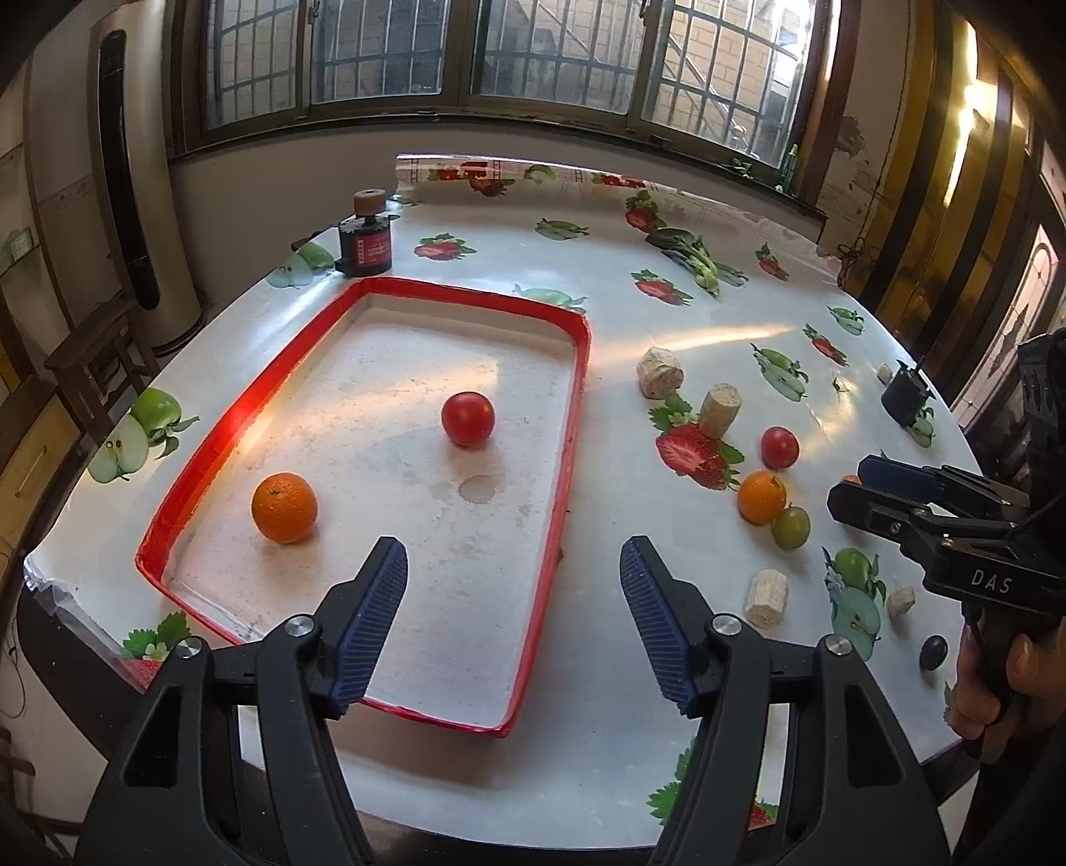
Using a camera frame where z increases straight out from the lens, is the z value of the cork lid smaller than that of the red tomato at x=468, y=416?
no

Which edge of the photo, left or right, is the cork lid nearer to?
left

